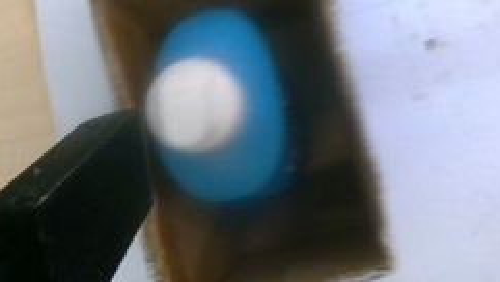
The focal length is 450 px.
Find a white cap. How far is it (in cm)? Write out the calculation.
Location: (196, 100)
Opposite edges: (146, 105), (243, 105)
Size in the image = 243 − 146 = 97 px
True size ≈ 3.3 cm
Depth = focal length × true size ÷ size in the image = 450 × 3.3 ÷ 97 = 15.3 cm
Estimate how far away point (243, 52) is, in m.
0.176
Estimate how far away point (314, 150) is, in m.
0.338
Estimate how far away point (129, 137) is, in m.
0.093
